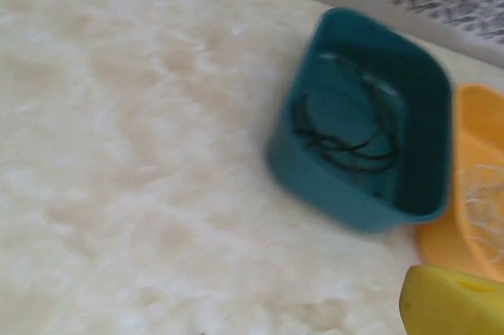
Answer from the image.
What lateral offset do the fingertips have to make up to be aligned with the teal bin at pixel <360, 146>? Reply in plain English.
Lining my fingers up with the teal bin at pixel <360, 146> takes a sideways move of 17 centimeters right.

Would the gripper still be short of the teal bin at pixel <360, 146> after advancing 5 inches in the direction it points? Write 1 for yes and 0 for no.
1

